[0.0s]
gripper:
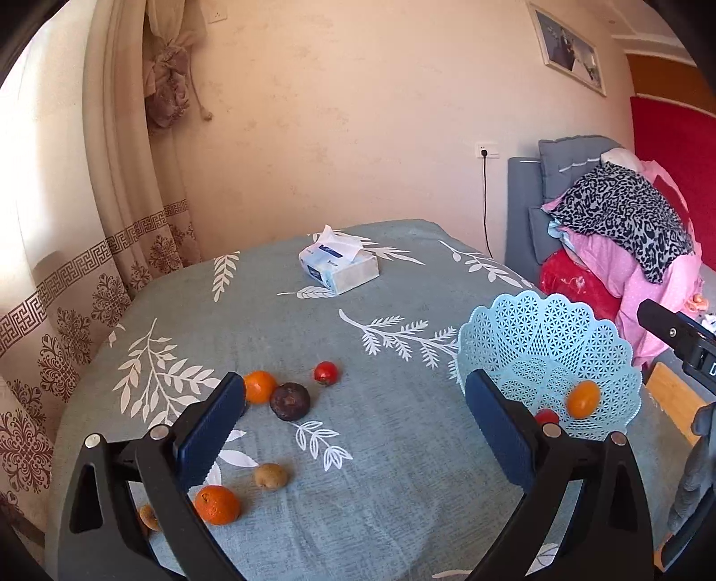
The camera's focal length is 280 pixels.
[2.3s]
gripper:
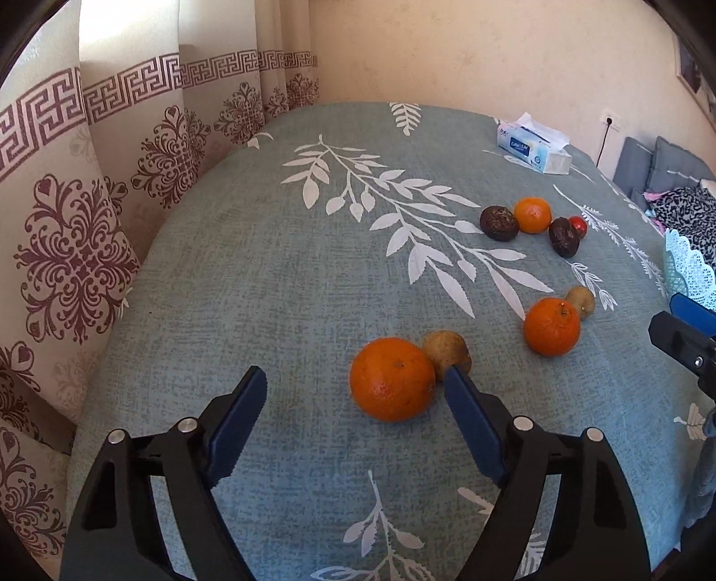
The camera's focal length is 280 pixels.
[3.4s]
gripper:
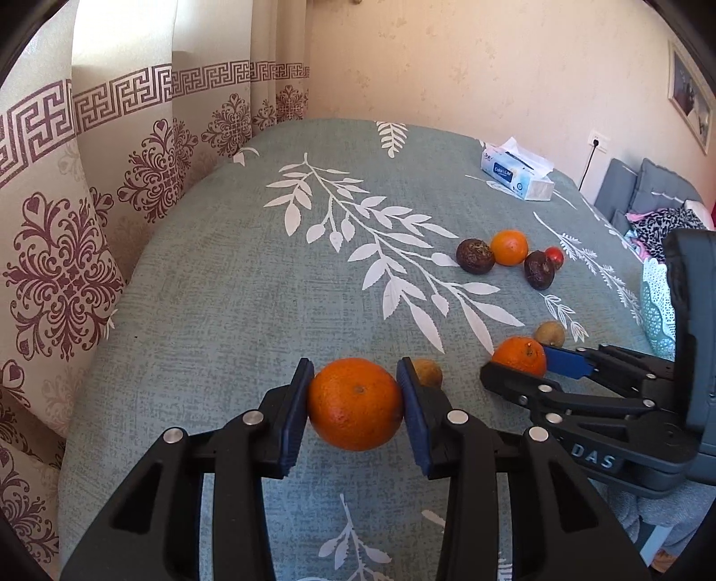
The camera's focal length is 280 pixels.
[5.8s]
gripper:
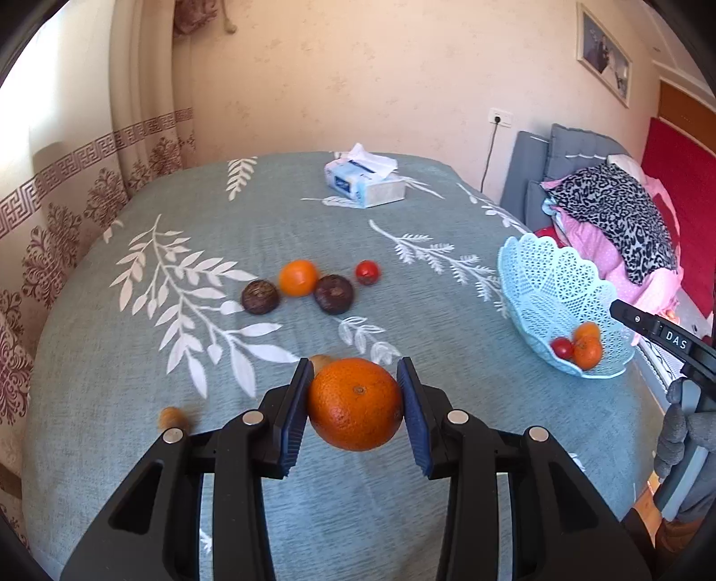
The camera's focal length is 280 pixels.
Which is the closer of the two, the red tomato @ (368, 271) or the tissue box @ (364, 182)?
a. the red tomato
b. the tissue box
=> a
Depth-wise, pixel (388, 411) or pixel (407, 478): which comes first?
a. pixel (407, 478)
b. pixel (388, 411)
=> b
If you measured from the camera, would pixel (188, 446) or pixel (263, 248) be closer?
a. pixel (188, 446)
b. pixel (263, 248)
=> a
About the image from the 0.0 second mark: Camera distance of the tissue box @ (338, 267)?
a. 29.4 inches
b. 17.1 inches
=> b
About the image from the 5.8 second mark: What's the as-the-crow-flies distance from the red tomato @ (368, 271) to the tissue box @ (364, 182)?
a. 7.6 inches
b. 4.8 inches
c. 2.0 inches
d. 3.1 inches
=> a
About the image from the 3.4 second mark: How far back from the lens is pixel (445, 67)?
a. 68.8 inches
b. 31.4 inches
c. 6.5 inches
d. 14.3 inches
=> b
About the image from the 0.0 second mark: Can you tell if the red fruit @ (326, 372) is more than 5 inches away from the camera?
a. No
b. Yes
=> b
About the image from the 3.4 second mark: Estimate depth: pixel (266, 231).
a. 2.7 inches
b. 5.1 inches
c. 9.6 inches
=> c
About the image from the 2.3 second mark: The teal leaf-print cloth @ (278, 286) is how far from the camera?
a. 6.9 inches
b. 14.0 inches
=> a
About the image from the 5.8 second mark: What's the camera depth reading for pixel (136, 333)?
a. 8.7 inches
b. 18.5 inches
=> a
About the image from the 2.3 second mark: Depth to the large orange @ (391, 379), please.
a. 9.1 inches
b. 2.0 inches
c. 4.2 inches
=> c
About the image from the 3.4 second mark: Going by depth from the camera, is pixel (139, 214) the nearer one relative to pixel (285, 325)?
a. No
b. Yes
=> a
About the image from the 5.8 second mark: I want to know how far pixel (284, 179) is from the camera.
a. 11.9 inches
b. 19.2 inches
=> b
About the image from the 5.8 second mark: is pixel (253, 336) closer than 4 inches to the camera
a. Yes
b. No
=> b
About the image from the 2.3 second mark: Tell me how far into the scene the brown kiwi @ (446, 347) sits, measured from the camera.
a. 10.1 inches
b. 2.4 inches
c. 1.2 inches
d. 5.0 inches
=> d
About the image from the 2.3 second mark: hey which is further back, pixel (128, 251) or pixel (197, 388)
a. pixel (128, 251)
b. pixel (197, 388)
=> a
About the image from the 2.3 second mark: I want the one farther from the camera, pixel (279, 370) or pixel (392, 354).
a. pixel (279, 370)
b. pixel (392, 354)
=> a
